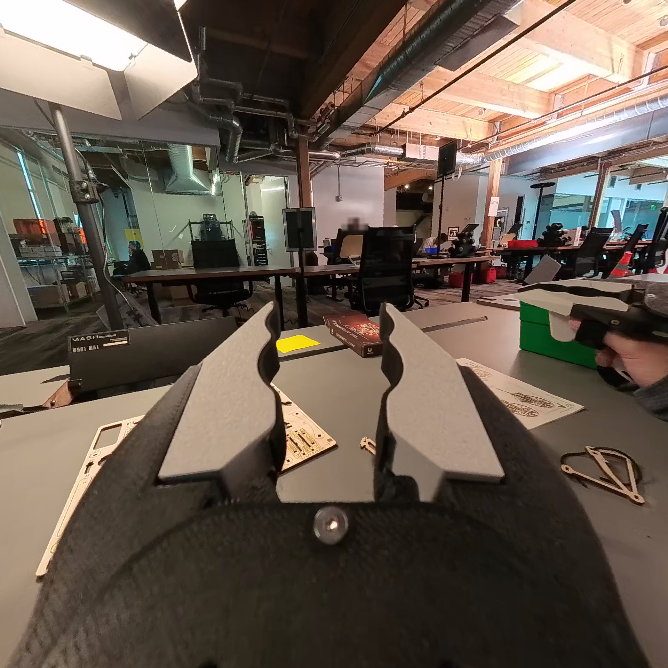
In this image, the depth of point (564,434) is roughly 10.4 inches.
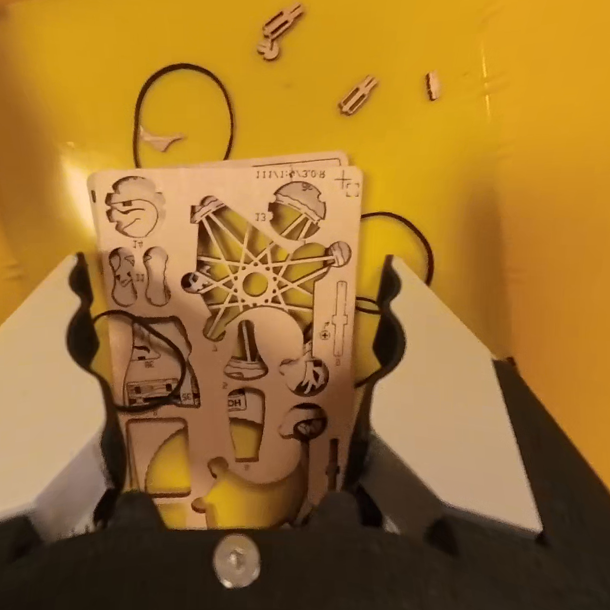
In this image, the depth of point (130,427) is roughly 5.9 inches.
